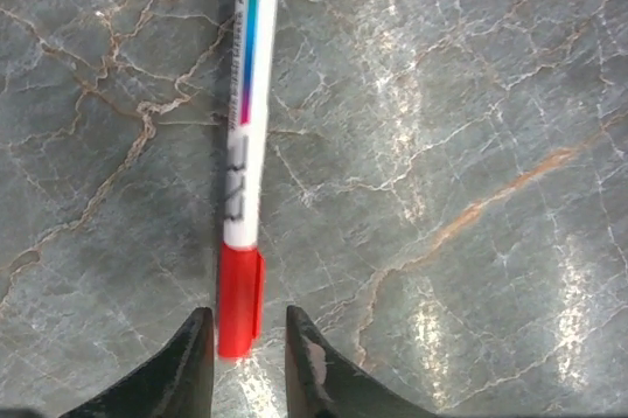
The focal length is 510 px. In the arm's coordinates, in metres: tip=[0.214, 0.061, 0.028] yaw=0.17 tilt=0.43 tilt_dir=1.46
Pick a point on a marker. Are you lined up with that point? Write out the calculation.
Marker: at (242, 263)
Spot straight below the gripper: (244, 297)
Offset right in the image ≈ -0.001 m
Offset up in the image ≈ 0.012 m
Image right, in the arm's axes = (cos(yaw), sin(yaw)) = (cos(0.17), sin(0.17)) = (0.986, 0.169)
Image up, in the arm's axes = (-sin(yaw), cos(yaw)) = (-0.169, 0.986)
Move = offset right * image right + offset up * image up = -0.001 * (0.986, 0.169) + 0.012 * (-0.169, 0.986) = (-0.003, 0.012) m
Goal = tip + move = (0.214, 0.061) + (-0.003, 0.012) = (0.211, 0.073) m
Distance to move = sqrt((-0.003)^2 + 0.012^2) = 0.012 m
Lined up (within 0.02 m)? 0.012 < 0.02, so yes
